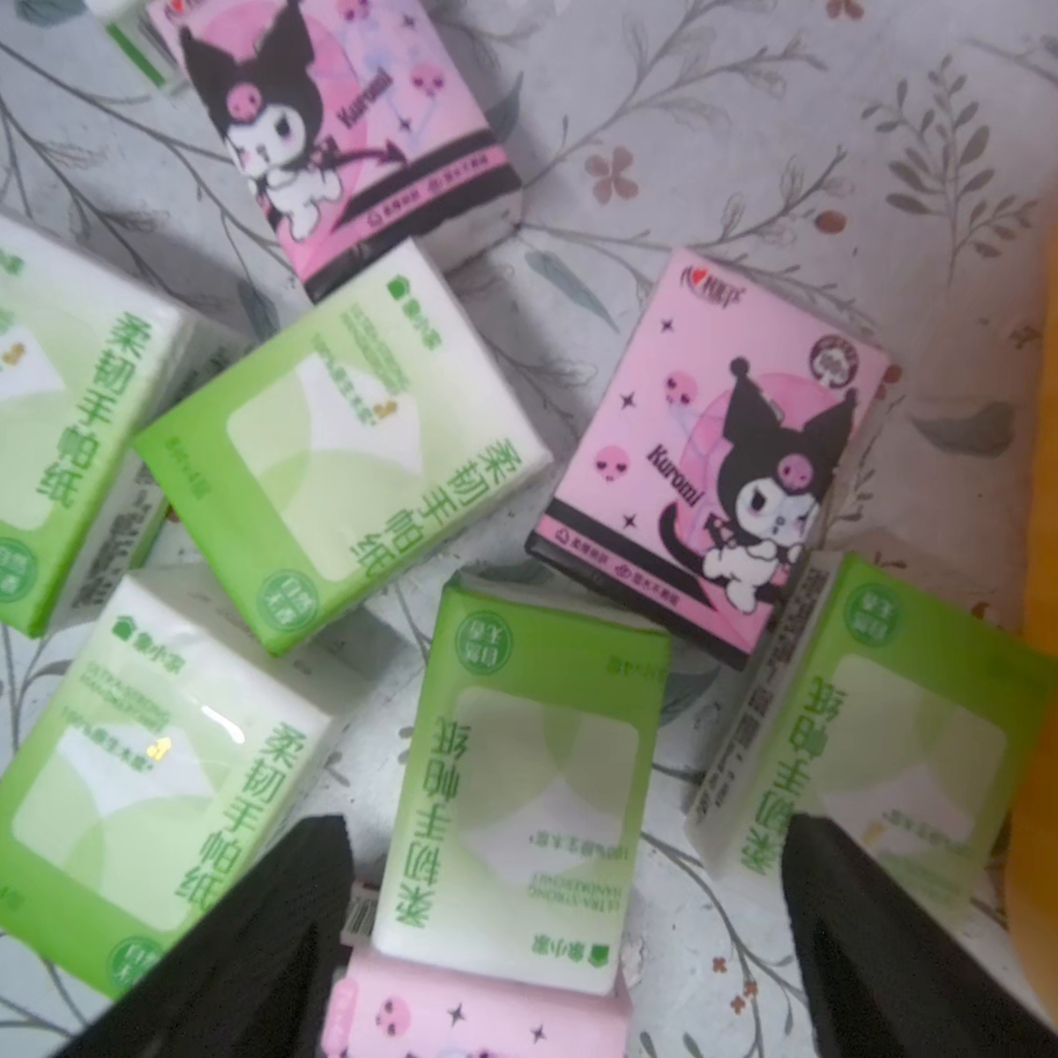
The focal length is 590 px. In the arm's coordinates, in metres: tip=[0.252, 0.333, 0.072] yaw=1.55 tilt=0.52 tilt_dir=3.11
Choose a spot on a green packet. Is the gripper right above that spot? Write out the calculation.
Green packet: pixel (503, 897)
Where the gripper would land: (566, 786)
Offset right in the image ≈ -0.013 m
Offset up in the image ≈ -0.021 m
Image right, in the arm's axes = (cos(yaw), sin(yaw)) = (cos(1.55), sin(1.55)) = (0.021, 1.000)
Image up, in the arm's axes = (-sin(yaw), cos(yaw)) = (-1.000, 0.021)
Move = offset right × image right + offset up × image up = -0.013 × (0.021, 1.000) + (-0.021) × (-1.000, 0.021) = (0.021, -0.013) m
Target = tip + move = (0.252, 0.333) + (0.021, -0.013) = (0.273, 0.320) m
Distance to move = √(0.021² + (-0.013)²) = 0.025 m
Lined up (within 0.02 m)? 0.025 ≥ 0.02, so no
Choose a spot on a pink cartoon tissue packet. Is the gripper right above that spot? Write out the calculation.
Pink cartoon tissue packet: pixel (686, 509)
Where the gripper would land: (566, 786)
Offset right in the image ≈ 0.025 m
Offset up in the image ≈ 0.055 m
Image right, in the arm's axes = (cos(yaw), sin(yaw)) = (cos(1.55), sin(1.55)) = (0.021, 1.000)
Image up, in the arm's axes = (-sin(yaw), cos(yaw)) = (-1.000, 0.021)
Move = offset right × image right + offset up × image up = 0.025 × (0.021, 1.000) + 0.055 × (-1.000, 0.021) = (-0.054, 0.026) m
Target = tip + move = (0.252, 0.333) + (-0.054, 0.026) = (0.198, 0.359) m
Distance to move = √((-0.054)² + 0.026²) = 0.060 m
Lined up (within 0.02 m)? 0.060 ≥ 0.02, so no
